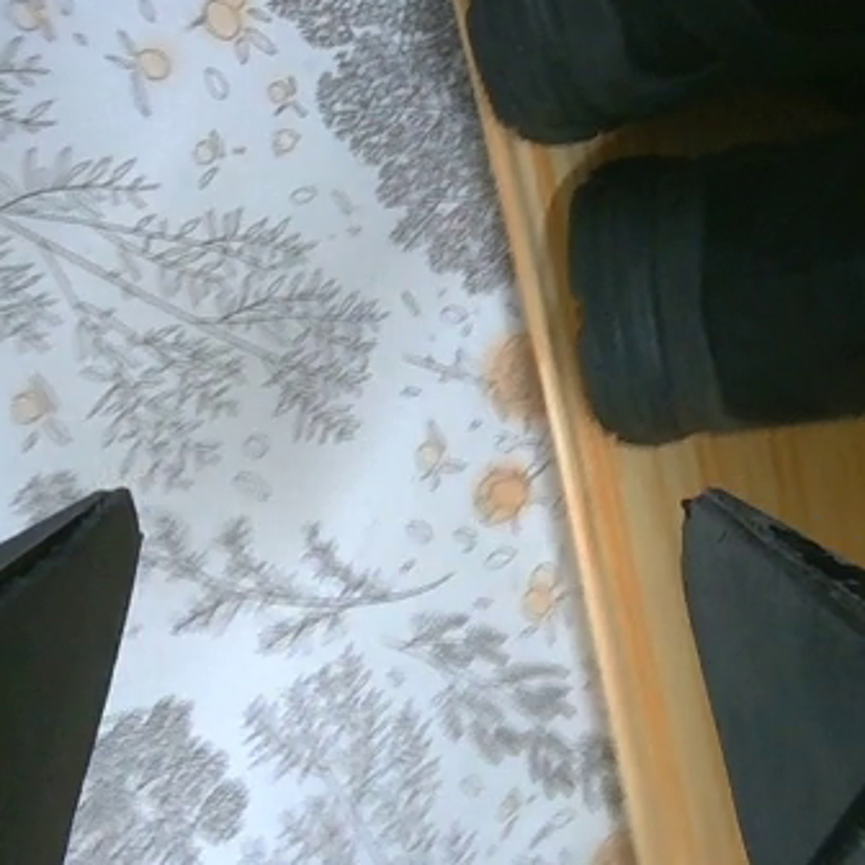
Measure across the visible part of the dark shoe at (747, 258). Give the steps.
Physical size ≈ 7.7 cm
Endpoints: (732, 150), (771, 425)
Apparent size = √((771 − 732)² + (425 − 150)²) = 278 px
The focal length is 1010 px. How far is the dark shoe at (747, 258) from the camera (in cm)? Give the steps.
Depth = focal length × physical size / apparent size = 1010 × 7.7 / 278 = 28.0 cm
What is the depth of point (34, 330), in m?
0.26
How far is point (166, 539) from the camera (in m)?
0.27
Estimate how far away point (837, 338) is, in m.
0.26
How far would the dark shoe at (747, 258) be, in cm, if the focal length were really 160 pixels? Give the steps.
Depth = focal length × physical size / apparent size = 160 × 7.7 / 278 = 4.4 cm
